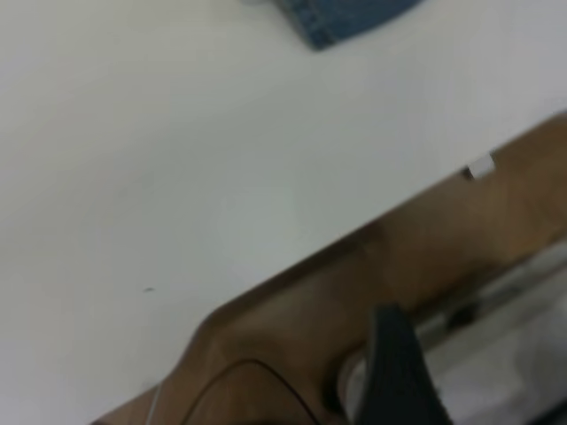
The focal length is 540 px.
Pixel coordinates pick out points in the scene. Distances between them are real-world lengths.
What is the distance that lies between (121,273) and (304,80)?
19.6cm

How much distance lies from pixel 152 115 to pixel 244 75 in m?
0.074

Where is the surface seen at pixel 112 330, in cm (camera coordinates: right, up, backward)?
(-11.6, -7.4, -35.7)

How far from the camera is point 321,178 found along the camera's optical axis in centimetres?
40.6

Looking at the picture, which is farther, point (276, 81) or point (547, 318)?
point (547, 318)

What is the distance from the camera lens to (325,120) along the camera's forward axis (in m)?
0.413

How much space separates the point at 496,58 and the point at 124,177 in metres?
0.317

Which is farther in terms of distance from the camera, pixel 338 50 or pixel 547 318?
pixel 547 318

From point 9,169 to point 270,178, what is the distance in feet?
0.582

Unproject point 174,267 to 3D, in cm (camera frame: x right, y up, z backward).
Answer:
(-7.8, -3.4, -37.0)

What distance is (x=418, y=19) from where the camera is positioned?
17.57 inches

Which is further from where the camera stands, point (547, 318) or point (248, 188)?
point (547, 318)

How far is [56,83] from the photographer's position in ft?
1.276

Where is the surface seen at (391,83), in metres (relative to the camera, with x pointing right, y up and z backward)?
(0.080, 0.107, -0.433)

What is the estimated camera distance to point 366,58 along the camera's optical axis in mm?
431

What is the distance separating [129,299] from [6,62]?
0.191 meters

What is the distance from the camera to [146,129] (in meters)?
0.392

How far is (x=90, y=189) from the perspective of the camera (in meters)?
0.380

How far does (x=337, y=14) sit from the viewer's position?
1.360ft

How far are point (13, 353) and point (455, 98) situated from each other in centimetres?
37.4

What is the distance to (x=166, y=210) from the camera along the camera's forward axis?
0.379 m
